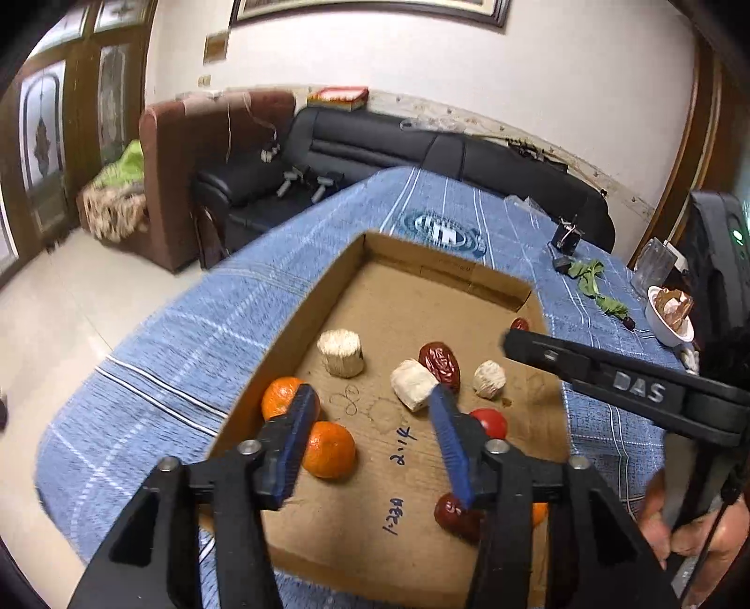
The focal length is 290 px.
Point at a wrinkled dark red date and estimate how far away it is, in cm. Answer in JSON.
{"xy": [439, 360], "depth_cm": 20.6}
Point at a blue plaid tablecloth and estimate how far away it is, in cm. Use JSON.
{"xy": [225, 309], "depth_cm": 22.3}
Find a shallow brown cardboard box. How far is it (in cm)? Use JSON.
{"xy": [413, 270], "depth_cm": 31.8}
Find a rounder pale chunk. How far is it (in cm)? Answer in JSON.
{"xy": [489, 380], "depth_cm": 20.7}
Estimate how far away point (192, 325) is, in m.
0.203
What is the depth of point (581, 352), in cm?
9.9
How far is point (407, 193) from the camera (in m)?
0.529
